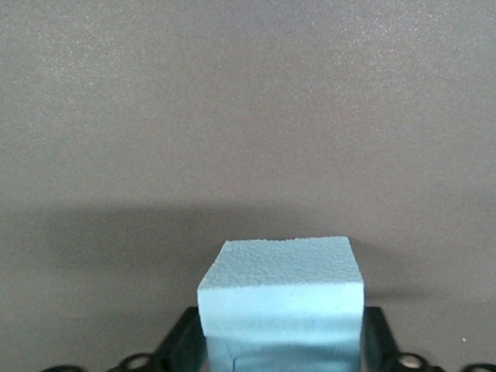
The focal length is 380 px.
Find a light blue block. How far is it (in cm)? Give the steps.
Position in the image: (282, 301)
Edges: (204, 332), (360, 332)
Size in pixels = 360 - 204 = 156 px
True size ≈ 5.6 cm
Depth = focal length · true size / size in pixels = 380 · 5.6 / 156 = 13.6 cm
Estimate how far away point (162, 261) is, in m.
0.184
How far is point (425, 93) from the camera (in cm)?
17.5
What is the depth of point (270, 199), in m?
0.181
